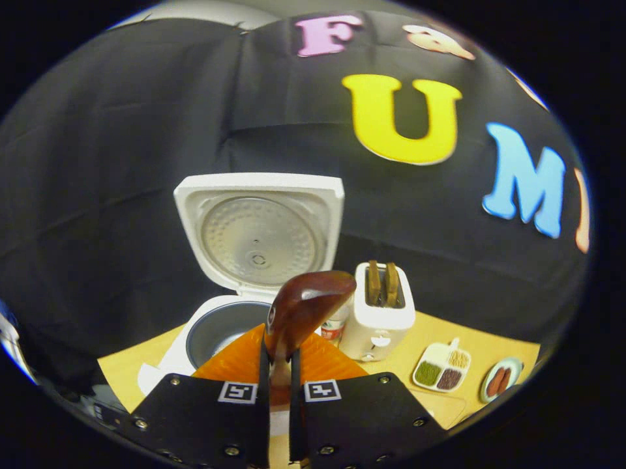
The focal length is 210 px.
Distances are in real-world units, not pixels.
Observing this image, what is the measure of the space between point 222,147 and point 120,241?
0.776 m

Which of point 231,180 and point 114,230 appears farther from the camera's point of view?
point 114,230

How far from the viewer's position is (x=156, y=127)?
60.4 centimetres

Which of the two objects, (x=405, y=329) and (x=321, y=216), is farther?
(x=405, y=329)

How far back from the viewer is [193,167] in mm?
666

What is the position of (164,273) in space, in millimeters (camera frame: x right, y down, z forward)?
(-668, 206, 763)

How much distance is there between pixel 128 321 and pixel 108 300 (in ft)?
0.674

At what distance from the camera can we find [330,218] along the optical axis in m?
0.266

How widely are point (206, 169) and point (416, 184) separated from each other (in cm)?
70.9

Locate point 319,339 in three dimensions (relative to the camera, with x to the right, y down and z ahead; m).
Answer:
(0.006, 0.073, 0.114)

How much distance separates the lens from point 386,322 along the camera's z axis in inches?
13.19

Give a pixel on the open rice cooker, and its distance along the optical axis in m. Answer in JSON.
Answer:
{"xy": [224, 329], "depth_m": 0.341}

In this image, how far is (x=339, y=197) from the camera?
0.249m

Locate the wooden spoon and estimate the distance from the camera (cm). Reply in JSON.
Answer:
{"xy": [306, 303], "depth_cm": 7.5}

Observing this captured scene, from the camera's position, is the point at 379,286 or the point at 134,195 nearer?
the point at 379,286

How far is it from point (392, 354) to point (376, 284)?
0.231 meters

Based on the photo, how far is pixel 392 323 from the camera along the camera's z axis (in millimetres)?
333

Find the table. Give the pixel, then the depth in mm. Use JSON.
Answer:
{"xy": [135, 363], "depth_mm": 293}

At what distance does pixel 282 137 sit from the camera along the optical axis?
1.975 feet

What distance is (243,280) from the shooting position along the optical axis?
356 millimetres
